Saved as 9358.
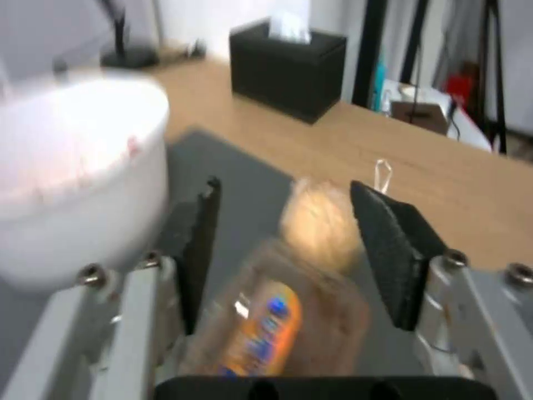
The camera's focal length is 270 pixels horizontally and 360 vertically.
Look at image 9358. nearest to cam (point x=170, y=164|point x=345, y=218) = point x=345, y=218
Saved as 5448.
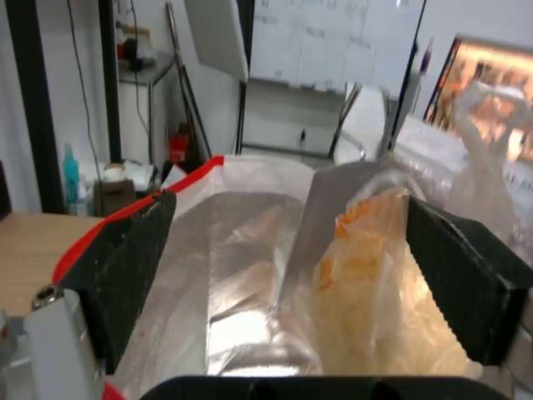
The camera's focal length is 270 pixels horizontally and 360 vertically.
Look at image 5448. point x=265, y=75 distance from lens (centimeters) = 264.5
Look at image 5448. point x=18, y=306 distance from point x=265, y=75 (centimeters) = 246.5
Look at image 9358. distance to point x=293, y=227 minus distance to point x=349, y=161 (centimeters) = -12.7
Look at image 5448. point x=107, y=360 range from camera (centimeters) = 7.8
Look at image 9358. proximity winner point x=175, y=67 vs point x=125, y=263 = point x=125, y=263
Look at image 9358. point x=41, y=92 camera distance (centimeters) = 35.6
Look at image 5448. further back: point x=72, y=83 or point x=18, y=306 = point x=72, y=83
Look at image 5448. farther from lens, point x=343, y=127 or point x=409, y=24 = point x=409, y=24
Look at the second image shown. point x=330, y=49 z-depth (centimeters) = 271.6
